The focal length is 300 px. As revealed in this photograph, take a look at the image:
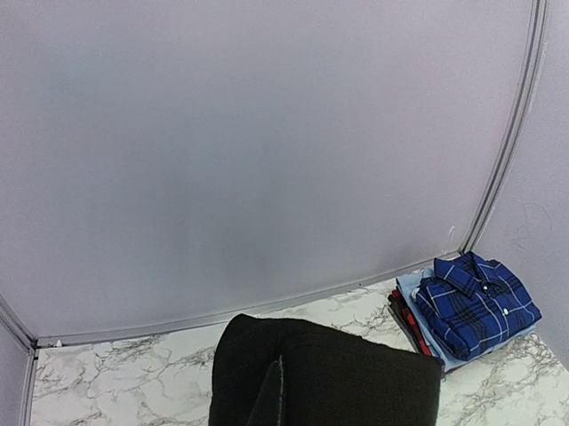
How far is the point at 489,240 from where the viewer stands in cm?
73.9

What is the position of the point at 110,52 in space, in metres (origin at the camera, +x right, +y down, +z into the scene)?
(-0.222, -0.206, 0.286)

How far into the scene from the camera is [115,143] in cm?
35.3

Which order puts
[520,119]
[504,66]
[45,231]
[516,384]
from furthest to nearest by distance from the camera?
[520,119] > [504,66] > [516,384] > [45,231]

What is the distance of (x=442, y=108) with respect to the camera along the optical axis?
50.1cm

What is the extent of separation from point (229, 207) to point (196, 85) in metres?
0.198

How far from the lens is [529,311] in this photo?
1.593ft

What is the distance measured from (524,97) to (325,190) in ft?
1.842

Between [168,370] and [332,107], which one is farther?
[168,370]

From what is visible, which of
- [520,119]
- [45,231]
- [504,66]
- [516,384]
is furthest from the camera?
[520,119]

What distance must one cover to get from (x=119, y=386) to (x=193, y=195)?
38.0cm

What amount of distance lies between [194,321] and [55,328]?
325 mm

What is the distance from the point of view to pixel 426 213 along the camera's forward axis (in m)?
0.655

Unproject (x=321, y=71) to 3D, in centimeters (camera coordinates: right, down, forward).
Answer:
(4.5, -21.2, 39.5)

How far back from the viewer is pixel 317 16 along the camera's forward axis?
1.134ft

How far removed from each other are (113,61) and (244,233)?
0.342 metres

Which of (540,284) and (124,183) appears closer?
(124,183)

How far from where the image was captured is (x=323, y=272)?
64.0cm

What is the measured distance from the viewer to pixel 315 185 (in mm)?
504

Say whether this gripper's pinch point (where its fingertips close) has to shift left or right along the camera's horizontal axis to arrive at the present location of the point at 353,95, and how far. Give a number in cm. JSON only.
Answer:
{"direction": "right", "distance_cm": 9.7}

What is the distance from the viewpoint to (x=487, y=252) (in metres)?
0.751

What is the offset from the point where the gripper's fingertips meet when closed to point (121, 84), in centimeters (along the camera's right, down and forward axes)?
(-21.6, -22.4, 22.1)

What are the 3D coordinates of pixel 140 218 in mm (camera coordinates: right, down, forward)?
(-233, 0, 427)

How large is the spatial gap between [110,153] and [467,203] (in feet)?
2.612

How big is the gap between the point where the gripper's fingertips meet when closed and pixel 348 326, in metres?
0.535

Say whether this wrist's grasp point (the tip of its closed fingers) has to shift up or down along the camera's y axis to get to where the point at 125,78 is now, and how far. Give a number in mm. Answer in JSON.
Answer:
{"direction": "up", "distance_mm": 231}

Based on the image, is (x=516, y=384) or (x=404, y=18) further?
(x=516, y=384)
